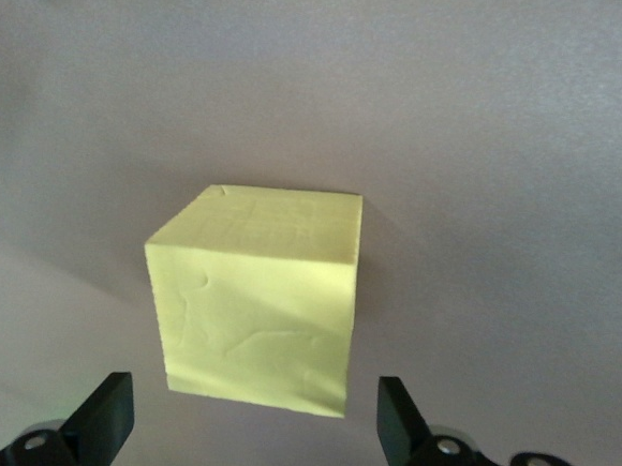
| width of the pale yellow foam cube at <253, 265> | 6.2 cm |
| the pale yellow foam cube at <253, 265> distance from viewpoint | 11.9 cm |
